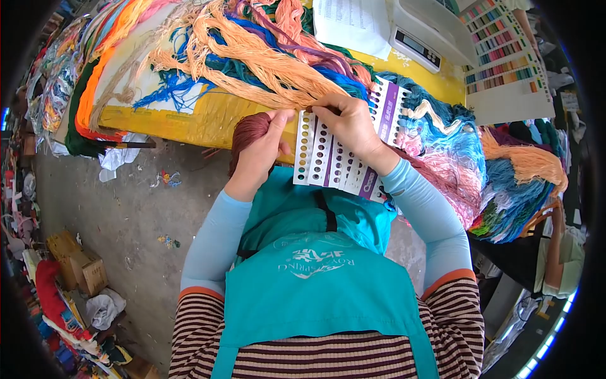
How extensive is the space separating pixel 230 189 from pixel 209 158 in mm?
834

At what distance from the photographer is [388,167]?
27.6 cm

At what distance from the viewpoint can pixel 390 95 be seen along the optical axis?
32.4 cm

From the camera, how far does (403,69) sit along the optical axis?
355mm

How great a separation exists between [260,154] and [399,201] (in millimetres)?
239

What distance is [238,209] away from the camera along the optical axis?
0.301m

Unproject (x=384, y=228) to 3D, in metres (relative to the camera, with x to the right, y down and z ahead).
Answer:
(0.242, 0.116, 0.489)

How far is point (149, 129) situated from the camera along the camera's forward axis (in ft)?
1.080

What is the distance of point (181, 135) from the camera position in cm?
33.8

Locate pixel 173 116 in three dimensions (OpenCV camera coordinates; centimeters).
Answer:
(-26.1, -14.6, 33.5)

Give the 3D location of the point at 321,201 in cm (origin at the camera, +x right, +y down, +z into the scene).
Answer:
(7.2, 4.5, 54.0)

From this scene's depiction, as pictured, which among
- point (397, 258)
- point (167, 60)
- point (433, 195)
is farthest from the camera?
point (397, 258)

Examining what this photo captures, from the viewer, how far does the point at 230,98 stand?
34.0cm

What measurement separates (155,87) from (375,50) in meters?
0.521

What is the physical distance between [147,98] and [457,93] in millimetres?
818

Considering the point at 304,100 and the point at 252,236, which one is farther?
the point at 252,236

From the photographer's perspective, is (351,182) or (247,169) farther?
(351,182)

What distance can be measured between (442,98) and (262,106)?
17.91 inches

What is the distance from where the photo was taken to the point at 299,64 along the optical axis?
306mm

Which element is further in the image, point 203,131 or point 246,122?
point 203,131

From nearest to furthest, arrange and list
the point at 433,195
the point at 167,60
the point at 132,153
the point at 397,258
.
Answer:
1. the point at 433,195
2. the point at 167,60
3. the point at 132,153
4. the point at 397,258

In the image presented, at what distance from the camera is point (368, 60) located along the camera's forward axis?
0.349 meters

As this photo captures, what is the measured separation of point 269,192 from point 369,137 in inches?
12.12
